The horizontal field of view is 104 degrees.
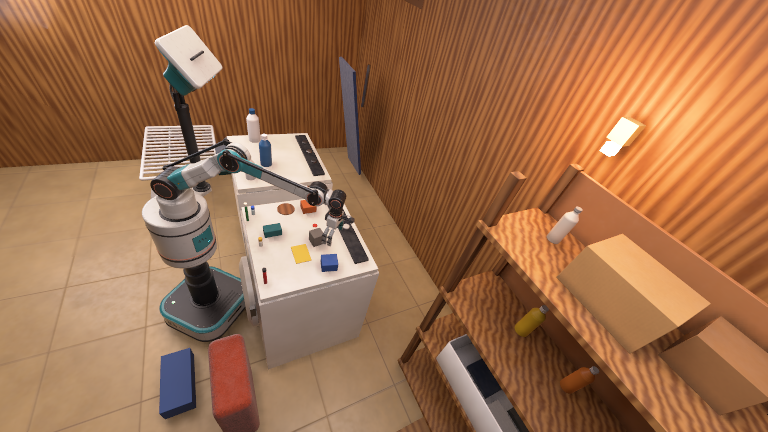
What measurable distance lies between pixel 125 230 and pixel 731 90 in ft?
12.70

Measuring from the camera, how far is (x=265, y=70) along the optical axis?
3.25m

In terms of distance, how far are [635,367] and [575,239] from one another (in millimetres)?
545

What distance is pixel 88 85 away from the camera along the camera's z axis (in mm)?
2715

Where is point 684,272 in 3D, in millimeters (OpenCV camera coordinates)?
(1013, 190, 1014)

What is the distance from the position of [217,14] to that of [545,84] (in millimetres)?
2888

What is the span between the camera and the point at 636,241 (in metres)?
1.12

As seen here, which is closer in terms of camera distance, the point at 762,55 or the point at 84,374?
the point at 762,55

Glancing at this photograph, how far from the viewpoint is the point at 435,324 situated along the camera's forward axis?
6.370 feet

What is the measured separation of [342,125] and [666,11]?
3.42 m

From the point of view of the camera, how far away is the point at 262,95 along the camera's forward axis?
3.41m

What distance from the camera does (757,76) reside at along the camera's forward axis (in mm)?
1000

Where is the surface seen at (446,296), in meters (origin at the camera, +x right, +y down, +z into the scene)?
(0.326, 0.419, 1.567)

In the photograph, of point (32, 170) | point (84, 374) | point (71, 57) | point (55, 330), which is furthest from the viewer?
point (32, 170)

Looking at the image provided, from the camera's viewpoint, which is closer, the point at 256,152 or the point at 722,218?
the point at 722,218

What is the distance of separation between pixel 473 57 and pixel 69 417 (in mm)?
3274

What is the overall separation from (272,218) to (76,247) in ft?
6.15

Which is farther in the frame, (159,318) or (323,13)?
(323,13)

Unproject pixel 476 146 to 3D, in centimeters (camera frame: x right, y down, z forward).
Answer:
(66.1, -49.7, 215.0)

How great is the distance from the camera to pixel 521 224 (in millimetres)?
1312

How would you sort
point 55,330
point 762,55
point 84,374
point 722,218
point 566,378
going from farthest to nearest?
point 55,330 > point 84,374 > point 566,378 > point 722,218 > point 762,55

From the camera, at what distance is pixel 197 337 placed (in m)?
2.04

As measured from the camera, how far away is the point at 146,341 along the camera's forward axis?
6.725 feet
